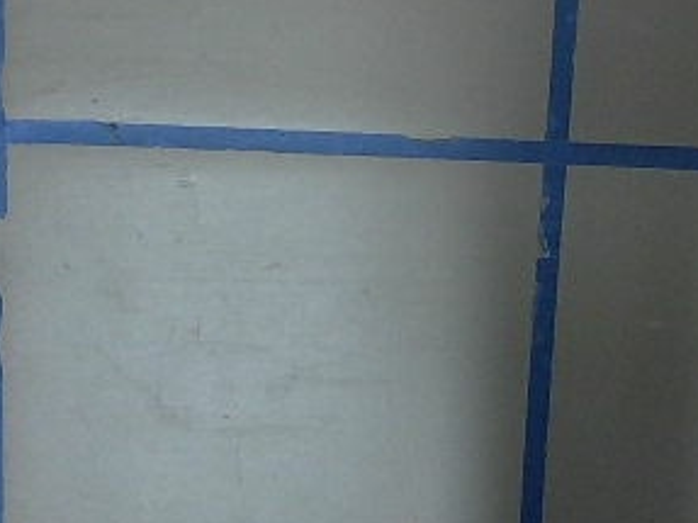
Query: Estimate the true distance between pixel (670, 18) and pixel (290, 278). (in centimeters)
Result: About 19.9 centimeters apart.
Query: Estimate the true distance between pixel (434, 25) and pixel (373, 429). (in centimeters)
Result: About 18.1 centimeters apart.
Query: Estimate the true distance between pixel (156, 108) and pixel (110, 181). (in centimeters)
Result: About 3.8 centimeters apart.
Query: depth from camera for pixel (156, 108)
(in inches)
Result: The camera is 19.2 inches from pixel (156, 108).
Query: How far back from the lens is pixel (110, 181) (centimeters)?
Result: Depth: 49.6 centimeters.
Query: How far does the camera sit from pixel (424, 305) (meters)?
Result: The depth is 0.499 meters.
